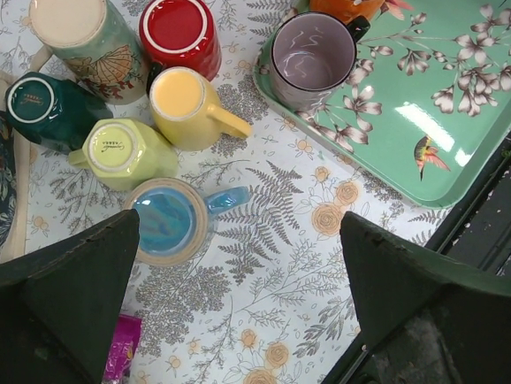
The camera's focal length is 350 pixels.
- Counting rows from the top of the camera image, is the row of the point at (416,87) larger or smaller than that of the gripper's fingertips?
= smaller
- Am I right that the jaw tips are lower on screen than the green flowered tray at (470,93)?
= yes
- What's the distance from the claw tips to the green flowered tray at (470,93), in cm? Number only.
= 43.3
